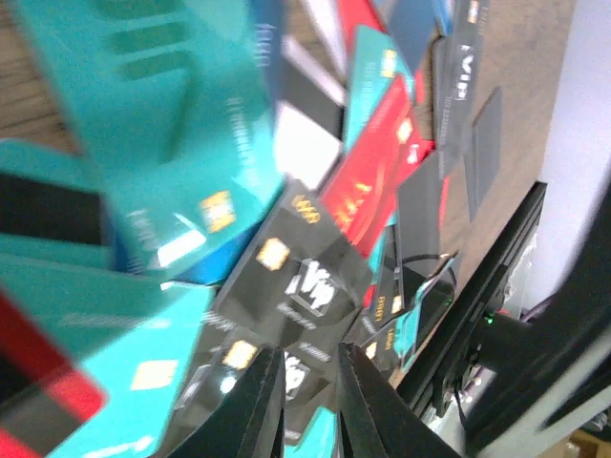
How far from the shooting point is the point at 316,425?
0.193 meters

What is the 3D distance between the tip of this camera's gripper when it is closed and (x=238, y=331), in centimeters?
4.1

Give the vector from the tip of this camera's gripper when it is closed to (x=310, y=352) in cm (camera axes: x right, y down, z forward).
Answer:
(0.0, 1.9, 7.0)

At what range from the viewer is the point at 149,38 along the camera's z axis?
83 mm

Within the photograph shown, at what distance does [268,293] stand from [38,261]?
0.072m

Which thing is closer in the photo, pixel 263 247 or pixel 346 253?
pixel 263 247

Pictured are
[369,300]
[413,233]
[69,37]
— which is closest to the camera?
[69,37]

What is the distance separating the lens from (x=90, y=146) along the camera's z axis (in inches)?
3.14

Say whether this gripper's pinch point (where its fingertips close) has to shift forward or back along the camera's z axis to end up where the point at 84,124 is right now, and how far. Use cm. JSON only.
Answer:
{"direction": "back", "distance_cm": 1.7}

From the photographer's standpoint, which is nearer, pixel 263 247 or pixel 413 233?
pixel 263 247

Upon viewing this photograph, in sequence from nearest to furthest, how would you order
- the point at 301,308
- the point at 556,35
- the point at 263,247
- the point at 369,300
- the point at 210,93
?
the point at 210,93, the point at 263,247, the point at 301,308, the point at 369,300, the point at 556,35

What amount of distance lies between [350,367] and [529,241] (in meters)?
0.593

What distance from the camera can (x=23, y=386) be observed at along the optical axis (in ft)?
0.265

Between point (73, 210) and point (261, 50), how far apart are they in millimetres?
66

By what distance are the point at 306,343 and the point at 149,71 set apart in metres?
0.119

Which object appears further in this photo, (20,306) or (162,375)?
(162,375)

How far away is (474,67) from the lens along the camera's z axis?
23.9cm

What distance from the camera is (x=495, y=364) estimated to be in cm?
38.8

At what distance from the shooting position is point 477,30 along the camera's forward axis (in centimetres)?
22.7

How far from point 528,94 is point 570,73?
20.3 centimetres

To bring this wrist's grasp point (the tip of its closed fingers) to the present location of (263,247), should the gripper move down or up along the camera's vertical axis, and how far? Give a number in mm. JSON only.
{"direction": "up", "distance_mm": 30}

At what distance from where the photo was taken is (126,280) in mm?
93

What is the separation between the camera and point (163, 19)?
0.276 ft

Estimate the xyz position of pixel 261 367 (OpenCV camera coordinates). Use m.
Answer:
(-0.010, 0.029, 0.079)

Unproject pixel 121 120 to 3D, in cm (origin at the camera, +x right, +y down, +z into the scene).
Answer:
(-4.2, -2.5, 8.3)

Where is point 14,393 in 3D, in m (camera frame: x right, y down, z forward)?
(-0.064, 0.035, 0.080)
